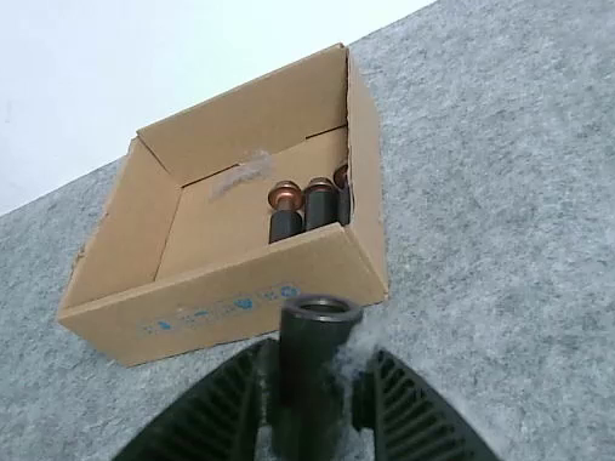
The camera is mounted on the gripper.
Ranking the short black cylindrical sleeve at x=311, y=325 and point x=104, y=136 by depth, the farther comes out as point x=104, y=136.
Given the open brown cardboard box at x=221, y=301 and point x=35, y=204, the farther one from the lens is point x=35, y=204.
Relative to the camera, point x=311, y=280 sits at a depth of 0.227 metres.
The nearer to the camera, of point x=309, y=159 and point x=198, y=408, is point x=198, y=408.
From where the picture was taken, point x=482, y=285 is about 0.214 metres away.
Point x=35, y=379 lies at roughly 0.329 metres from the camera.
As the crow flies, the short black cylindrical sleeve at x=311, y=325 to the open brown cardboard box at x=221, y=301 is 0.126 metres.
